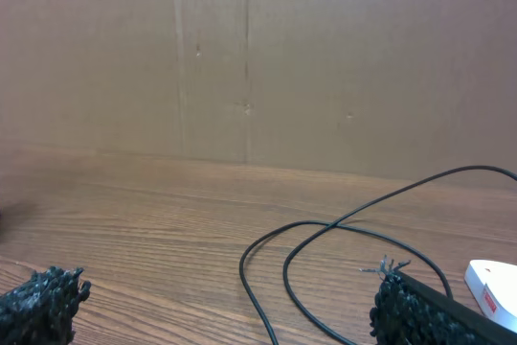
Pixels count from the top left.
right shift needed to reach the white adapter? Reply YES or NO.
YES
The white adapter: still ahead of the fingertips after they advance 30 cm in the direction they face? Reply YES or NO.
NO
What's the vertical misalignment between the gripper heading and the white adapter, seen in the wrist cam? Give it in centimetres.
down by 15.6 cm
